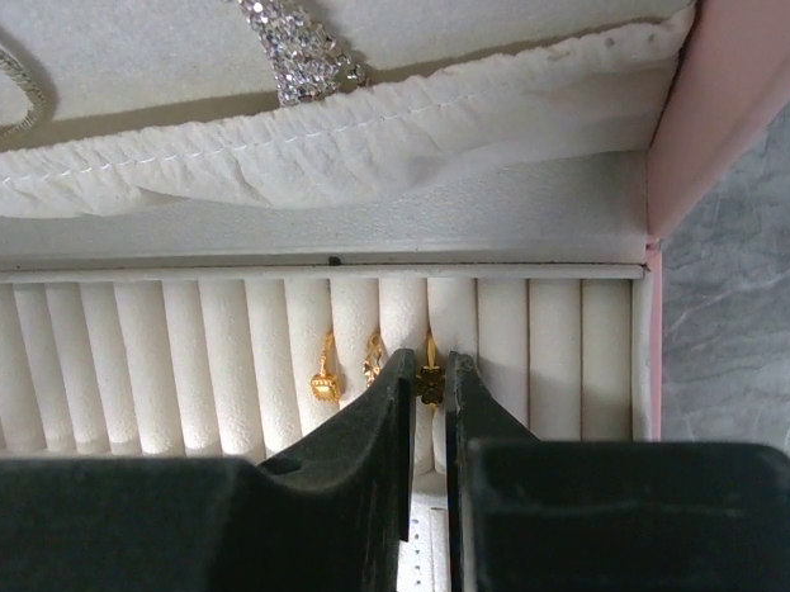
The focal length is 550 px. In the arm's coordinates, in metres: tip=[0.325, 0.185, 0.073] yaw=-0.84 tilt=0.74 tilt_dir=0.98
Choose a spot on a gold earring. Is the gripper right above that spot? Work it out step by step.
Gold earring: at (322, 383)
Spot straight below the gripper: (436, 370)
Error right in the image ≈ -0.030 m
Error up in the image ≈ -0.004 m
Image right, in the arm's axes = (cos(yaw), sin(yaw)) = (cos(-0.84), sin(-0.84)) = (0.667, -0.745)
Image up, in the arm's axes = (-sin(yaw), cos(yaw)) = (0.745, 0.667)
Move = error right × image right + error up × image up = -0.030 × (0.667, -0.745) + (-0.004) × (0.745, 0.667) = (-0.023, 0.020) m
New position = tip + move = (0.325, 0.185) + (-0.023, 0.020) = (0.302, 0.205) m
Length of the move = √((-0.023)² + 0.020²) = 0.030 m
Lined up (within 0.02 m)? 0.030 ≥ 0.02, so no
